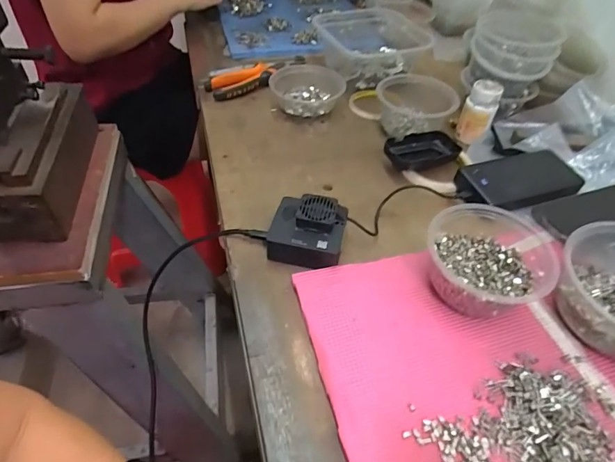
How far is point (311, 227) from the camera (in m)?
0.43
